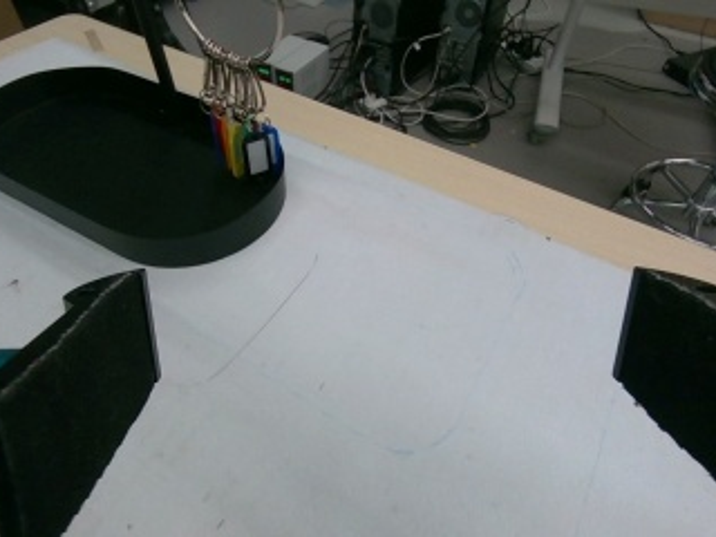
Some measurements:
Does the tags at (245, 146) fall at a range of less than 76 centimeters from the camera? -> Yes
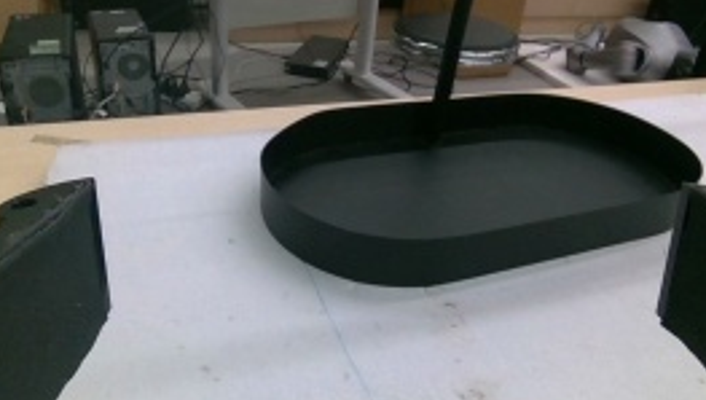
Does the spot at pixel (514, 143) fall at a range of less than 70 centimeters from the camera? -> Yes
